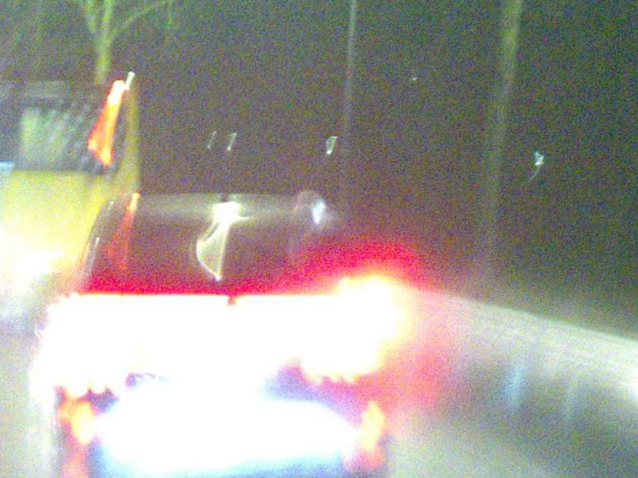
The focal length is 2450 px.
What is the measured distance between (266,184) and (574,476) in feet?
10.8

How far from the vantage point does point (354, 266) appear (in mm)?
11416

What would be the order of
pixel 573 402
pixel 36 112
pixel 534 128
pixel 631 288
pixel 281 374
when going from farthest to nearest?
pixel 631 288
pixel 36 112
pixel 534 128
pixel 573 402
pixel 281 374

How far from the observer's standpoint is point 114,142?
100 feet

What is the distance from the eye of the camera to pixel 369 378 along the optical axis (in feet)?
37.8

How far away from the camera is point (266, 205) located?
37.5 feet

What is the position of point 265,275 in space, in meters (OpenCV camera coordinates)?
(-0.25, 0.17, 11.50)

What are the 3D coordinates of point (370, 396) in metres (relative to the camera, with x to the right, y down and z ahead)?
(0.24, 0.73, 11.51)

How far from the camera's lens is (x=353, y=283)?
37.7ft

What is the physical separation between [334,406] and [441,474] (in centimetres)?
61

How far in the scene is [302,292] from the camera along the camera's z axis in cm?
1149

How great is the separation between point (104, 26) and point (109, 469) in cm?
3562

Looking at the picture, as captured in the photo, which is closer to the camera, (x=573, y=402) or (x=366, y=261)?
(x=366, y=261)

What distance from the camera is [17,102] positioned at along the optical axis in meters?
30.3

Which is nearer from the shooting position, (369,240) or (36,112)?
(369,240)

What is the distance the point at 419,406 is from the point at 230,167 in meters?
1.43

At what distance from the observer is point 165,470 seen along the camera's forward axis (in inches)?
448

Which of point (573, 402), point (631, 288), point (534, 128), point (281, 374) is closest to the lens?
point (281, 374)

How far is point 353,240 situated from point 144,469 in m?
1.44

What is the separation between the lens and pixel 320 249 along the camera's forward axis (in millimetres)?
11551

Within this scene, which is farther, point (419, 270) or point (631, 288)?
point (631, 288)

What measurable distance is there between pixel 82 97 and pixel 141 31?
16.3 m

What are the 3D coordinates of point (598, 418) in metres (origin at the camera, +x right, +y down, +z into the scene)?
(1.91, 1.22, 16.73)
